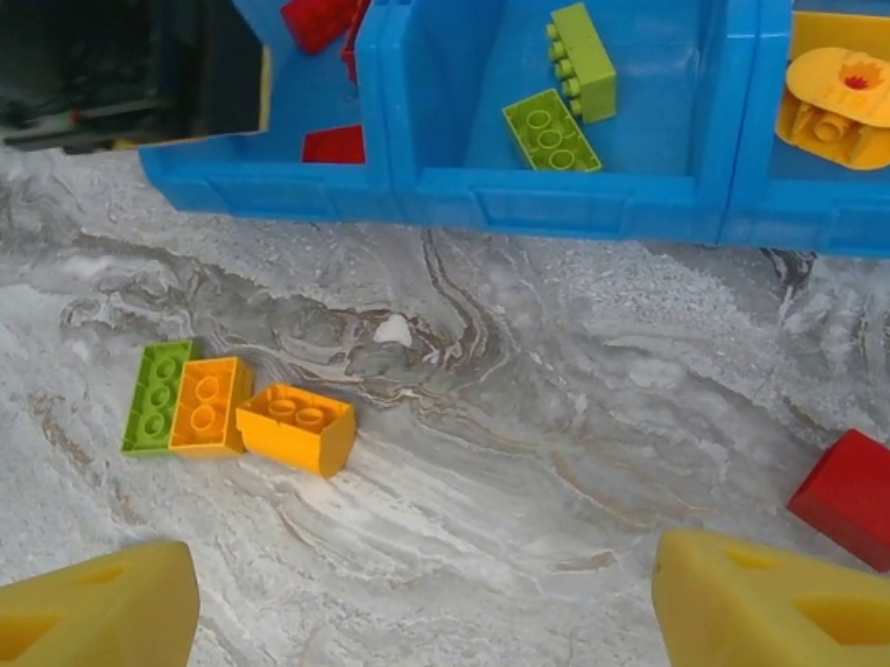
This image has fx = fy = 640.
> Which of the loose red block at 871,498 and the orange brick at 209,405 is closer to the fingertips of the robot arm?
loose red block
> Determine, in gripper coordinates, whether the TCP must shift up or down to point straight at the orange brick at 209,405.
down
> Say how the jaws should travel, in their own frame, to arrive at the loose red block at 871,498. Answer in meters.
right: 0.163; down: 0.082; forward: 0.110
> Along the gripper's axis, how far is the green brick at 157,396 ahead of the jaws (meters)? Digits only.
0.226
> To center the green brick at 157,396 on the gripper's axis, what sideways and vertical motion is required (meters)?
left: 0.140; down: 0.110
